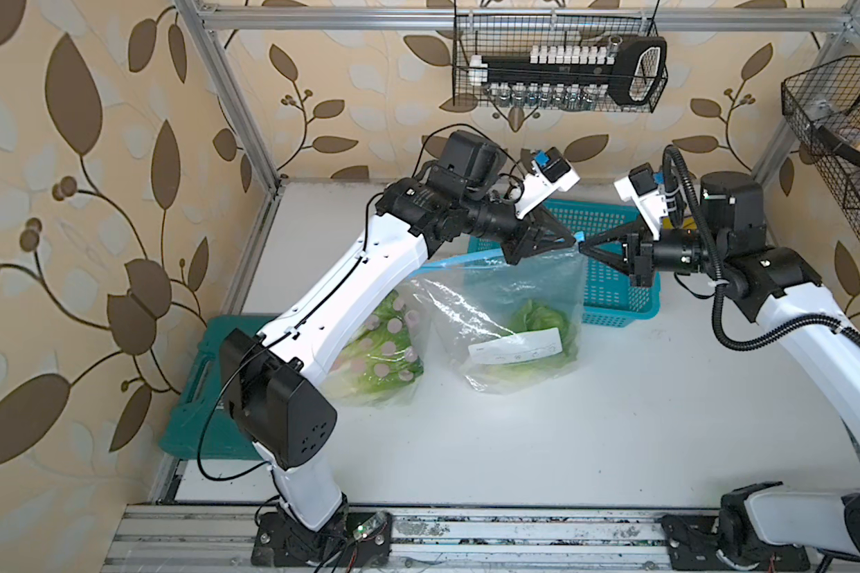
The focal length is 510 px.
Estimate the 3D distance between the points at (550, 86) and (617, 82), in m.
0.11
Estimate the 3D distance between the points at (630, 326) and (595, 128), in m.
0.45
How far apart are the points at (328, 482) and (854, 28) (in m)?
1.13
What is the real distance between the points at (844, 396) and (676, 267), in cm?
22.4
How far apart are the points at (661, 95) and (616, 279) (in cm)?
36.5
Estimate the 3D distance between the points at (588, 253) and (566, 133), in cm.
51.6
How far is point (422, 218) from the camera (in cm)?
53.5
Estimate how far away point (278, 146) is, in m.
1.20
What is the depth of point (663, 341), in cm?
96.4
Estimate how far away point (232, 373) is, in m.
0.46
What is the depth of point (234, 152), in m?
1.13
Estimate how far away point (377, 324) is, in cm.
88.5
